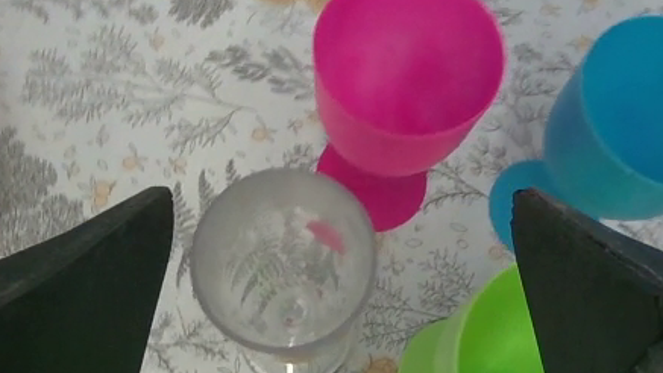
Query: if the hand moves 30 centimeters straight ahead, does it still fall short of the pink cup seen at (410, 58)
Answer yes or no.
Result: no
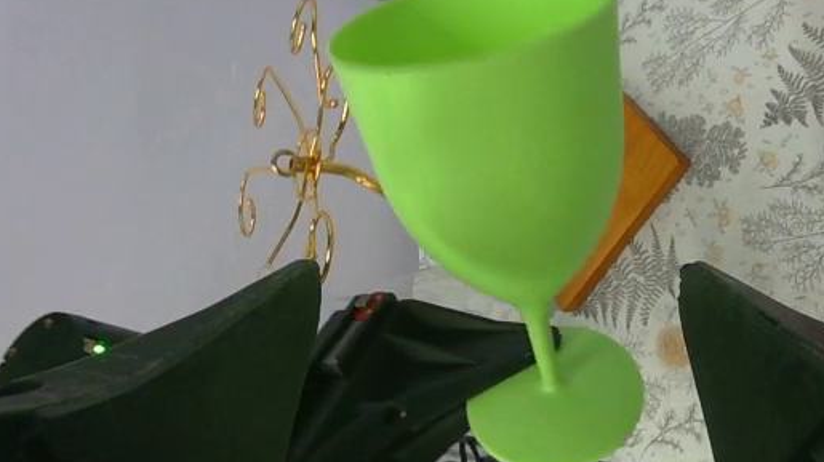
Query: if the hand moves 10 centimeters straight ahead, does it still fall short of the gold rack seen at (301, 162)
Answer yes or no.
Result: yes
